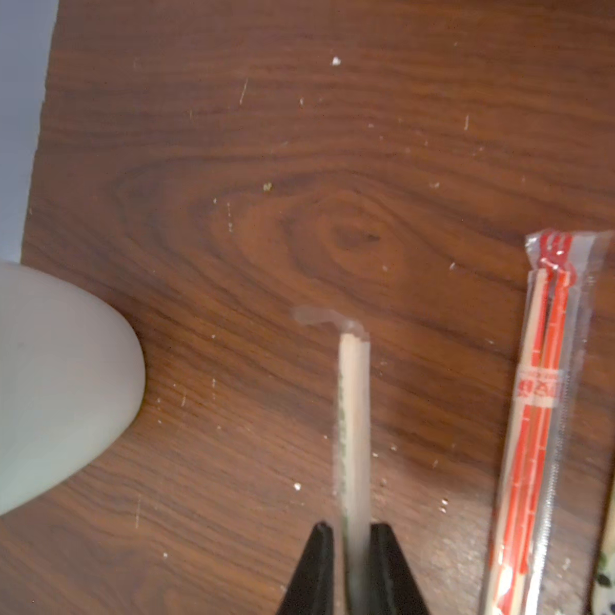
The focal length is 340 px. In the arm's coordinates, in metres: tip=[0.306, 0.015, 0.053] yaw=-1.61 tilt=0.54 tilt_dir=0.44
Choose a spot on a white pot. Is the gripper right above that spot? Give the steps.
White pot: pixel (19, 362)
Where the gripper would land: (373, 472)
Error right in the picture ≈ -0.105 m
Error up in the picture ≈ 0.042 m
Picture right, in the arm's axes = (cos(yaw), sin(yaw)) = (cos(-1.61), sin(-1.61)) = (-0.039, -0.999)
Picture up, in the arm's axes = (-sin(yaw), cos(yaw)) = (0.999, -0.039)
Move = error right · picture right + error up · picture up = -0.105 · (-0.039, -0.999) + 0.042 · (0.999, -0.039) = (0.046, 0.103) m
Goal = tip + move = (0.306, 0.015) + (0.046, 0.103) = (0.352, 0.118) m
Distance to move = √(0.046² + 0.103²) = 0.113 m
Lined up (within 0.02 m)? 0.113 ≥ 0.02, so no
